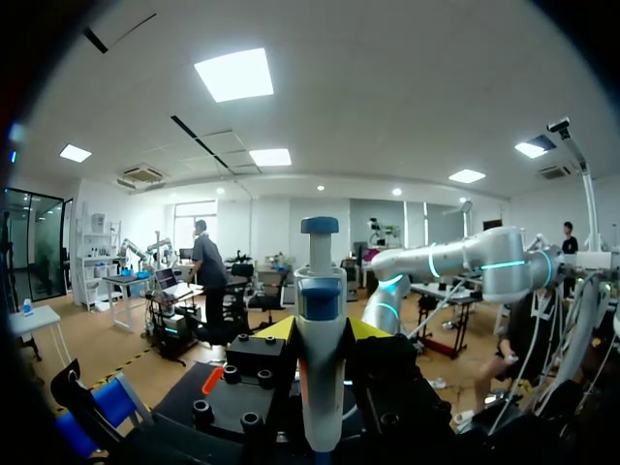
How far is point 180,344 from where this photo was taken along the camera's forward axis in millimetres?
1924

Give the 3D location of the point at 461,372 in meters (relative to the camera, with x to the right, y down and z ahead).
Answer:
(1.418, 1.303, 1.388)

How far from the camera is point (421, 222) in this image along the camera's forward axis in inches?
220.31

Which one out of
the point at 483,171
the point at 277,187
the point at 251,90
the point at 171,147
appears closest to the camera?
the point at 251,90

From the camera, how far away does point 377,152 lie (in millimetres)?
2856

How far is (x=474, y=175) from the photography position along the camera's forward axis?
3131 millimetres

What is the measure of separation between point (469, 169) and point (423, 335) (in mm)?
3026

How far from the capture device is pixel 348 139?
98.23 inches

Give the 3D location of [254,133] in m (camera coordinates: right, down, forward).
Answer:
(-0.828, -1.377, 2.230)

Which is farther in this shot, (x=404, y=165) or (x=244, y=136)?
(x=404, y=165)

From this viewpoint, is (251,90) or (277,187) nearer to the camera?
(251,90)

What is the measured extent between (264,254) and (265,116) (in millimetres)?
3710

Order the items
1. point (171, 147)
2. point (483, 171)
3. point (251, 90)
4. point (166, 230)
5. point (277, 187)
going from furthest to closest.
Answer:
1. point (166, 230)
2. point (277, 187)
3. point (483, 171)
4. point (171, 147)
5. point (251, 90)

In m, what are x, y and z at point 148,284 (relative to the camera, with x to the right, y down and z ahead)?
(-2.441, 0.592, 2.129)

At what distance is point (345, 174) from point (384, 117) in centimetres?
190.2

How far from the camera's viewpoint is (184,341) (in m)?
2.002

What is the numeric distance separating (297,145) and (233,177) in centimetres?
166.8

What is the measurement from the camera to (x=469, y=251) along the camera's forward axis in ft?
1.338

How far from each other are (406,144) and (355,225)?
3093mm

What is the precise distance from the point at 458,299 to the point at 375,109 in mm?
2123

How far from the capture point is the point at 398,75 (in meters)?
1.199

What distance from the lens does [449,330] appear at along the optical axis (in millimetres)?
2462

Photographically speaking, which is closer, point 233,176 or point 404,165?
point 404,165
